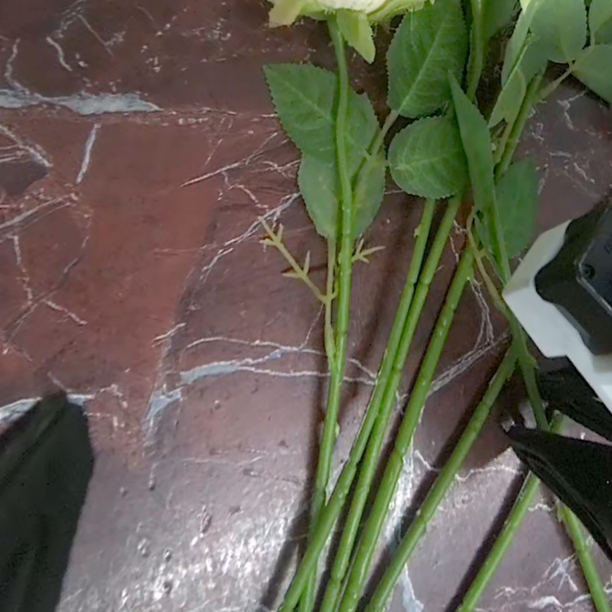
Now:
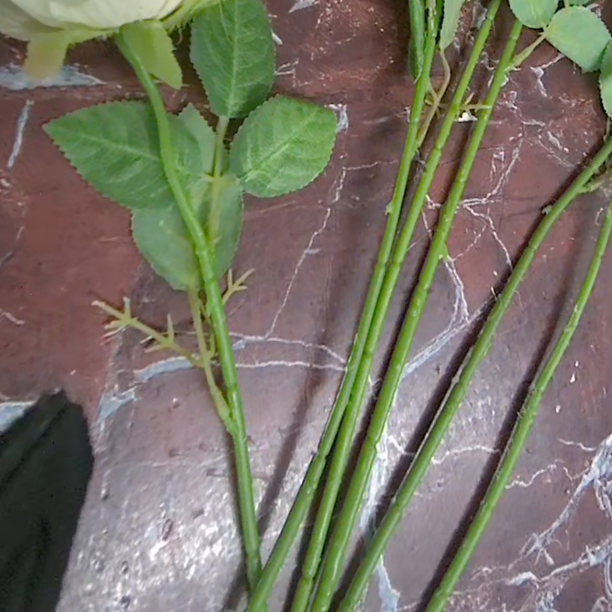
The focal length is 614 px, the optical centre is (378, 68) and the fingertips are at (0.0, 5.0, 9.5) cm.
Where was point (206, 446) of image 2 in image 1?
[243, 447]
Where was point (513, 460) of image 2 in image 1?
[536, 483]
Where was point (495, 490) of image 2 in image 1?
[519, 511]
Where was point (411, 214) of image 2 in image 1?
[439, 238]
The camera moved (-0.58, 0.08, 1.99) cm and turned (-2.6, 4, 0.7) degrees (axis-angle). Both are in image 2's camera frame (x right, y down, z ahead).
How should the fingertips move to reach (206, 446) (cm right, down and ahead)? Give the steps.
In image 1: (243, 447)
Lens distortion: small
Corrected for the turn = (243, 447) rotated by (2.6, -4, -0.7) degrees = (206, 418)
Disparity in y = 418 - 446 = -28 px
Pixels from centre = 418 - 68 = 350 px
Depth = (focal length · move down - pixels from centre · move ahead) / disparity = (614 · 0.08 - 350 · 1.99) / (-28) = (49.12 - 696.5) / (-28) = -647.38 / (-28) = 23.1 cm
Right of the camera ≈ -6.5 cm
Down from the camera ≈ 13.3 cm
From the fingertips = (right, down, depth) - fingertips = (-6.5, 13.3, 23.1) - (0.0, 5.0, 9.5) = (-6.5, 8.3, 13.6) cm
Is that point where the fingertips would close? no
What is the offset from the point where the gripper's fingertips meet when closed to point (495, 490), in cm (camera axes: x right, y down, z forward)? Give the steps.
In image 1: (519, 511)
Lens distortion: small
Corrected for the turn = (519, 511) rotated by (2.6, -4, -0.7) degrees = (476, 463)
Disparity in y = 463 - 490 = -27 px
Pixels from centre = 463 - 68 = 395 px
Depth = (focal length · move down - pixels from centre · move ahead) / disparity = (614 · 0.08 - 395 · 1.99) / (-27) = (49.12 - 786.05) / (-27) = -736.93 / (-27) = 27.3 cm
Right of the camera ≈ 5.2 cm
Down from the camera ≈ 17.6 cm
From the fingertips = (right, down, depth) - fingertips = (5.2, 17.6, 27.3) - (0.0, 5.0, 9.5) = (5.2, 12.6, 17.8) cm
Is that point where the fingertips would close? no
